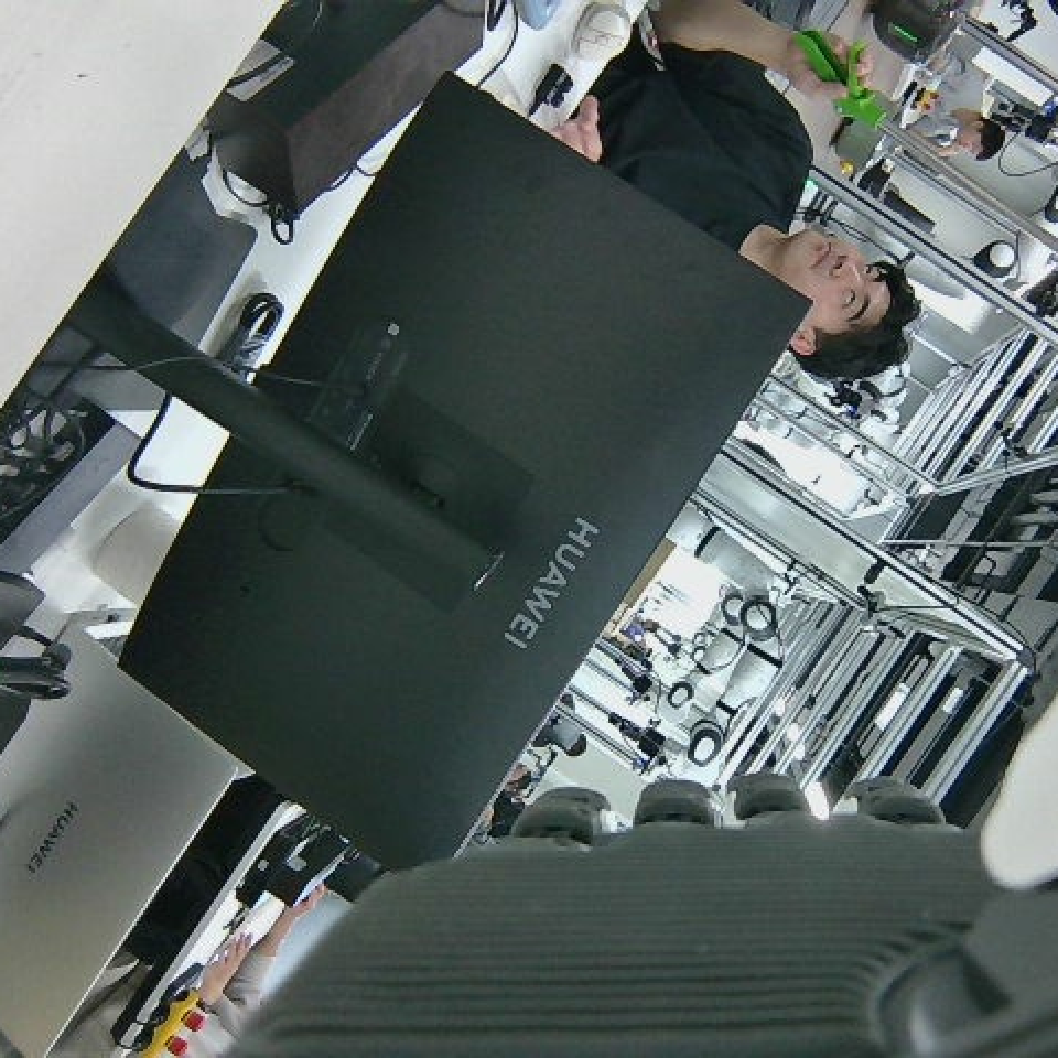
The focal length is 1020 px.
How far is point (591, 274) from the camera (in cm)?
71.4
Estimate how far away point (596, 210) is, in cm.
71.1
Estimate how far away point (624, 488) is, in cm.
72.2
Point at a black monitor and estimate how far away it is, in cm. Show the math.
Pixel: (585, 340)
Opposite edges: (256, 768), (628, 187)
Apparent size = sqrt((628 - 256)^2 + (768 - 187)^2) = 690 px
Real size ≈ 52.3 cm
Depth = focal length * real size / apparent size = 1020 * 52.3 / 690 = 77.3 cm
